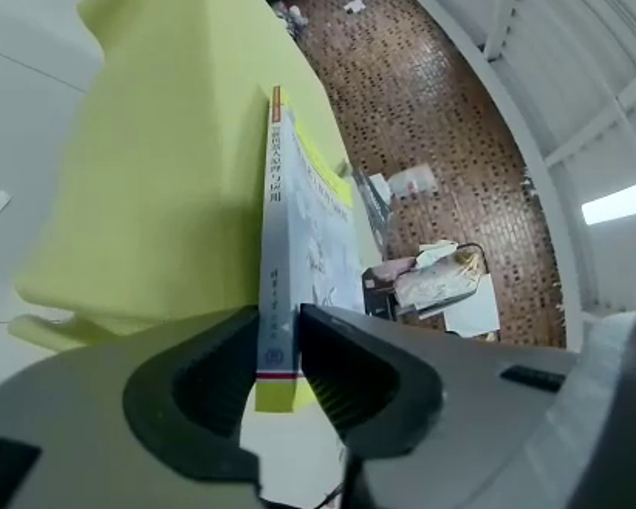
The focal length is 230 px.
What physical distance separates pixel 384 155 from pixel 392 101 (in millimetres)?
742

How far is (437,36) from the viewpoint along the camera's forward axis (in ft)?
7.36

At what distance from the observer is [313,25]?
2.69 meters

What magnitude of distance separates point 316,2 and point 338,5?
0.46 meters

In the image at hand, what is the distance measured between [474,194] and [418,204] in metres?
0.64

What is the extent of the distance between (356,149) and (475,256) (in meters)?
1.72

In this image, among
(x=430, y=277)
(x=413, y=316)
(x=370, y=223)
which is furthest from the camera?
(x=413, y=316)

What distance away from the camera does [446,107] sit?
7.698 feet

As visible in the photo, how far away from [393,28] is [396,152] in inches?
78.85

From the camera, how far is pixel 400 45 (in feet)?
7.88

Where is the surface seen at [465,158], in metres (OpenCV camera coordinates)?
(1.698, -0.982, 2.356)

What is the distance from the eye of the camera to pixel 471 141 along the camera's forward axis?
2316 millimetres

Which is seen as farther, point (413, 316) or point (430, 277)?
point (413, 316)

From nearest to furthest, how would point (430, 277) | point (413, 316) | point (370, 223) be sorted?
point (370, 223)
point (430, 277)
point (413, 316)

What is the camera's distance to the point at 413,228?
256.4 cm

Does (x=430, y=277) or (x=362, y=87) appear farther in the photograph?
(x=362, y=87)

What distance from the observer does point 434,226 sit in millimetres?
2507

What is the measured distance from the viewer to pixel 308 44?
2.74 m

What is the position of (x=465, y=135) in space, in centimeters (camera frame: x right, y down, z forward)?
(175.4, -125.8, 232.7)

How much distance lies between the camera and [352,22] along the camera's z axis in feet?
8.30

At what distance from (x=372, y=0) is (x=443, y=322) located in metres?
4.65

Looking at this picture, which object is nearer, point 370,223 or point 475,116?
point 370,223

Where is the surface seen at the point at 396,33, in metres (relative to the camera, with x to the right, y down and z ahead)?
(1.296, -3.003, 2.385)
